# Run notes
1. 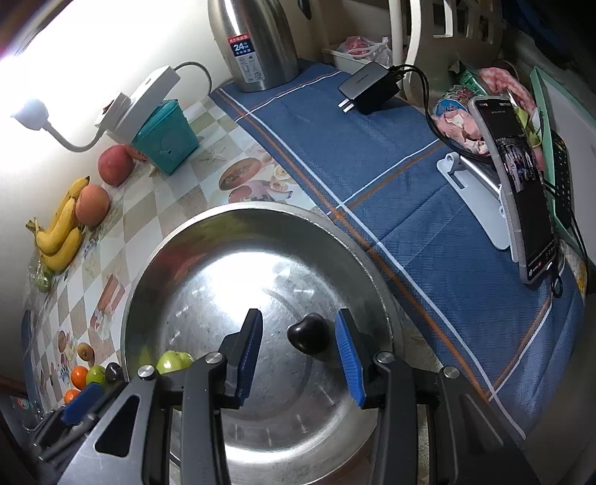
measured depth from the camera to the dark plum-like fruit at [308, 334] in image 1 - 144 millimeters
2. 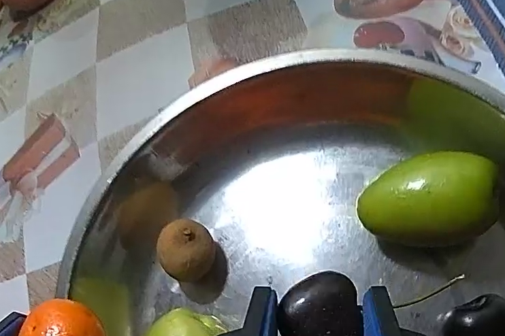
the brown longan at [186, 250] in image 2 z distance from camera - 166 millimeters
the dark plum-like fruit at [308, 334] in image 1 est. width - 28 millimeters
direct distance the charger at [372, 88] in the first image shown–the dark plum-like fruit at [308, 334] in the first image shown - 274 millimeters
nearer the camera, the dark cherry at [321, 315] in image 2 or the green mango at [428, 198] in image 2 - The dark cherry
